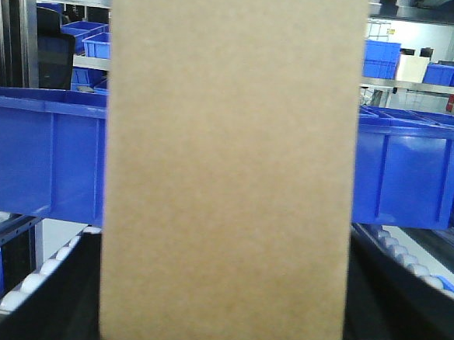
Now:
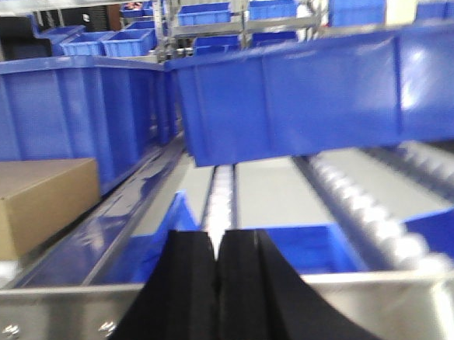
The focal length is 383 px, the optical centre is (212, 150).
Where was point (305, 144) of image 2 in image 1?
hidden
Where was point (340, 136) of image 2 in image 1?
hidden
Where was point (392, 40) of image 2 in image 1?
[383, 137]
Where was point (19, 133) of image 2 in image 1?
[57, 164]
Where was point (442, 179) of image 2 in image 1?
[404, 265]
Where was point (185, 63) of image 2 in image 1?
hidden
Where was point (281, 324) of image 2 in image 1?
on the gripper
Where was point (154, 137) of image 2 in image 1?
hidden
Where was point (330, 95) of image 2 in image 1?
hidden
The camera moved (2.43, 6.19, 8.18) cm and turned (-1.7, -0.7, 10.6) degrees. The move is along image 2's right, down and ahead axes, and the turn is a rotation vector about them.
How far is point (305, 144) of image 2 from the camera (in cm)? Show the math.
In image 1: hidden, so can't triangulate
Estimated depth ≈ 57.8 cm
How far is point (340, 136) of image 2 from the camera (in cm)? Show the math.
In image 1: hidden, so can't triangulate
Estimated depth ≈ 57.4 cm
